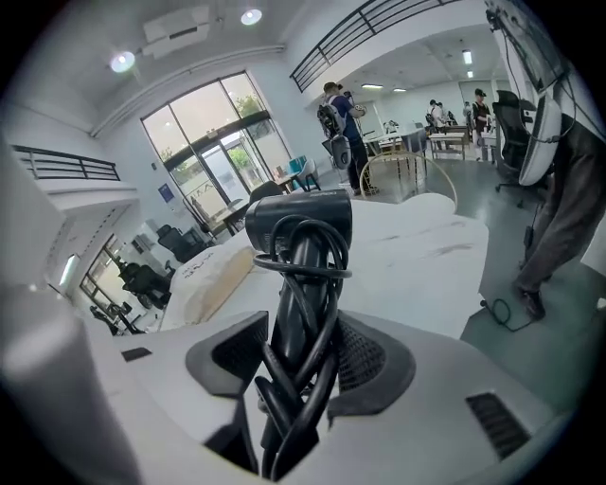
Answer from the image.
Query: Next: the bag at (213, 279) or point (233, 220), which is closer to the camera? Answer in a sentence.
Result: The bag at (213, 279) is closer.
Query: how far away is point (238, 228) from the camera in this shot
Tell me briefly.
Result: 66.6 inches or so.
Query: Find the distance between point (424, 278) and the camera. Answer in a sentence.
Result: The depth is 5.5 inches.
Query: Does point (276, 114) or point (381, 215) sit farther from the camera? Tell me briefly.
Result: Probably point (276, 114).
